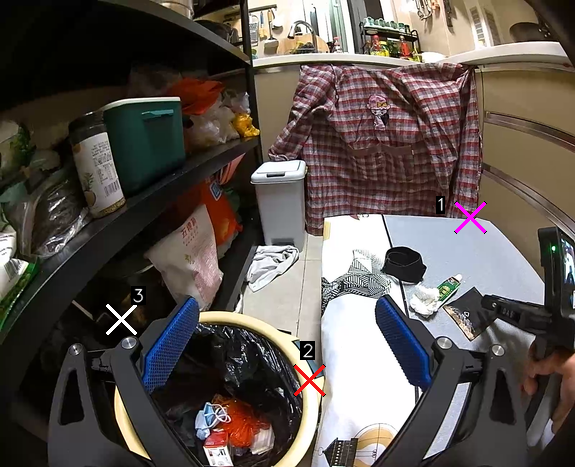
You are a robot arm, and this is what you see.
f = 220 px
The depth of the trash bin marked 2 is 21.6 cm.
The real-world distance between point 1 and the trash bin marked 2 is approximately 72.8 cm.
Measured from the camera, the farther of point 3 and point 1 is point 1.
